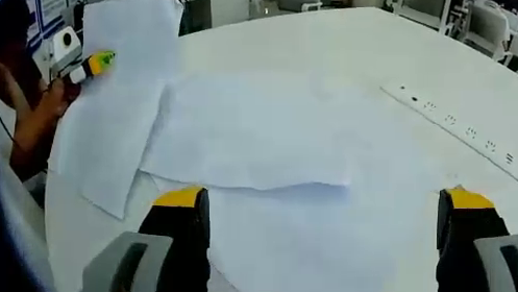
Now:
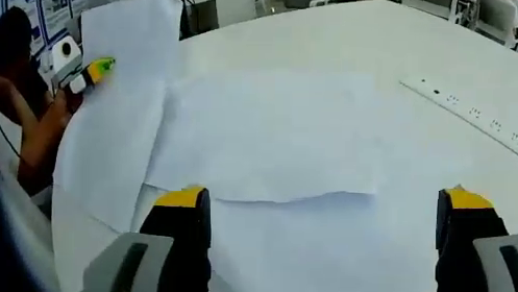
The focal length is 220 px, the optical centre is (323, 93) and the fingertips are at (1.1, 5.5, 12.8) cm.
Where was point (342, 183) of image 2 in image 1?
[319, 174]
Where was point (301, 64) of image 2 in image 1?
[289, 66]
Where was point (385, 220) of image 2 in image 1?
[359, 212]
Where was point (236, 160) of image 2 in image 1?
[224, 151]
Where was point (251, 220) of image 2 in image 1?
[235, 205]
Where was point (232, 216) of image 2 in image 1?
[218, 202]
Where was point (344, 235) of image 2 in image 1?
[319, 221]
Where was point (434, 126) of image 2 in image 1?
[408, 130]
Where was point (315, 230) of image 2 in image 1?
[293, 216]
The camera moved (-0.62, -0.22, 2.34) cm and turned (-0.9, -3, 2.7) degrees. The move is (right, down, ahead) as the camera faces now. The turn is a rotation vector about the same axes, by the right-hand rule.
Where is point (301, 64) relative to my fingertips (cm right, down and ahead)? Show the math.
In image 1: (289, 66)
Lens distortion: small
Corrected for the turn = (289, 66) rotated by (0.9, 3, -2.7) degrees = (299, 64)
Parallax in x = 299 - 301 = -2 px, too small to triangulate
Estimated depth ≈ 36.9 cm
Right of the camera = (x - centre x) * depth / focal length = (301 - 323) * 36.9 / 220 = -3.7 cm
Down from the camera = (y - centre y) * depth / focal length = (64 - 93) * 36.9 / 220 = -4.9 cm
Offset = (right, down, depth) - fingertips = (-3.7, -4.9, 36.9) - (1.1, 5.5, 12.8) = (-4.8, -10.4, 24.1) cm
Would closing now pinch that exact spot? no
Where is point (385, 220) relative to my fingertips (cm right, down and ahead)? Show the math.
In image 1: (359, 212)
Lens distortion: too large to triangulate
Estimated depth ≈ 15.6 cm
Right of the camera ≈ 5.1 cm
Down from the camera ≈ 10.6 cm
Offset = (right, down, depth) - fingertips = (5.1, 10.6, 15.6) - (1.1, 5.5, 12.8) = (4.0, 5.1, 2.8) cm
Would closing now pinch that exact spot? no
